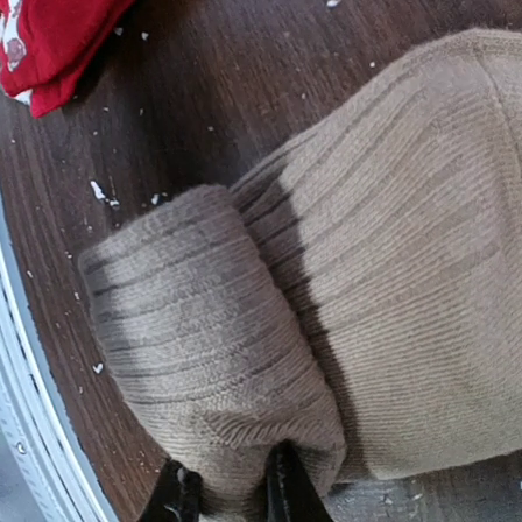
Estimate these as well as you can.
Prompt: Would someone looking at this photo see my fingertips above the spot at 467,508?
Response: yes

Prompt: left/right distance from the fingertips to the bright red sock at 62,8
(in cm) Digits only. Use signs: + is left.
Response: +5.9

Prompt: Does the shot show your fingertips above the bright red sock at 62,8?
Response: no

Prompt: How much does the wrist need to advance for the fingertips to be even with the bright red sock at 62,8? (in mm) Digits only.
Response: 71

